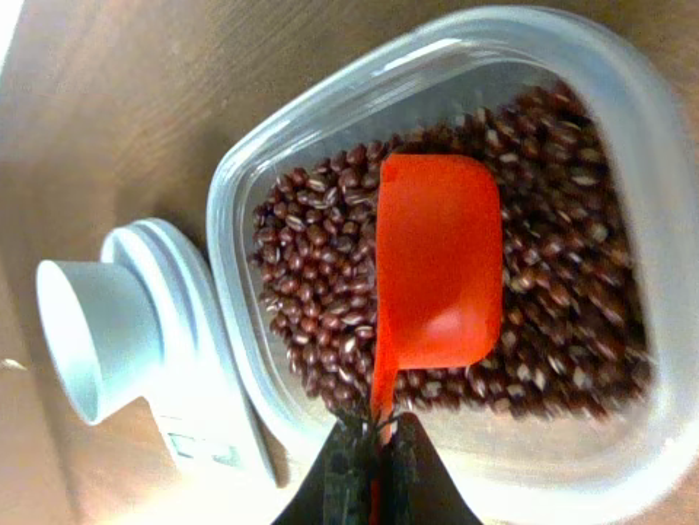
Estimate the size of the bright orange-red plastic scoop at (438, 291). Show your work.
True size: about 5.7 cm
Endpoints: (436, 366), (442, 155)
Size in pixels = sqrt((442 - 436)^2 + (366 - 155)^2) = 211 px
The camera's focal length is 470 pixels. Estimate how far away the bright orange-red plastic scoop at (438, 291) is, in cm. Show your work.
Distance = focal length * true size / size in pixels = 470 * 5.7 / 211 = 12.7 cm
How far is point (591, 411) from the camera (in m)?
0.124
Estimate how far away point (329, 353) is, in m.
0.174
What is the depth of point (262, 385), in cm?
18.6
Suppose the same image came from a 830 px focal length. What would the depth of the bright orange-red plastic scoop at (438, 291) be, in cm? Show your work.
Distance = focal length * true size / size in pixels = 830 * 5.7 / 211 = 22.4 cm
